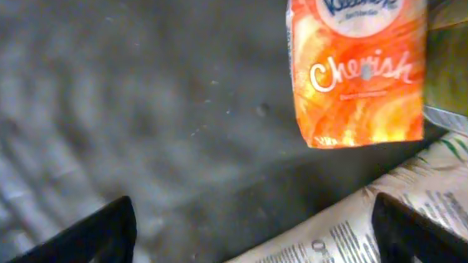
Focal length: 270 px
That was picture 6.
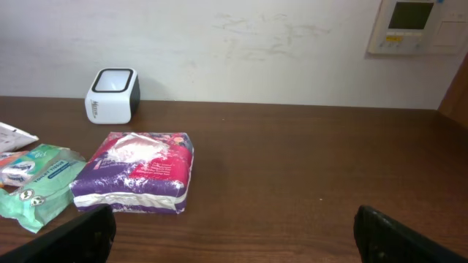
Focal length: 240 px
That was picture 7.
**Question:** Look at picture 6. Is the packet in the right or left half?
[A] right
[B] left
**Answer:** [A]

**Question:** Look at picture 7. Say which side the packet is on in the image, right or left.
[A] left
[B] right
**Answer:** [A]

